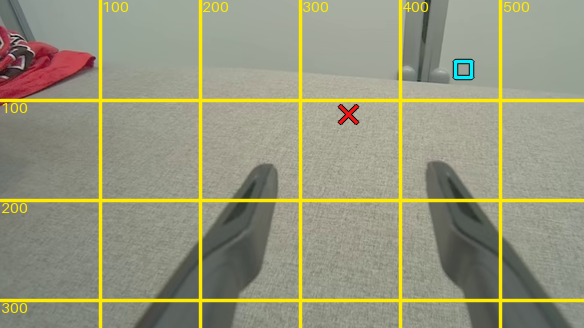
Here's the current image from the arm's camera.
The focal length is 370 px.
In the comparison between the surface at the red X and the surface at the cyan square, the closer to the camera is the surface at the red X.
